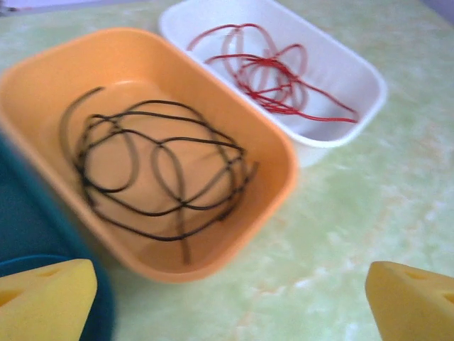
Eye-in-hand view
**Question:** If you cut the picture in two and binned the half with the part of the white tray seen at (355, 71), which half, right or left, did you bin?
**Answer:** right

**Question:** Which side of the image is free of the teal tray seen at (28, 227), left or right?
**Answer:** right

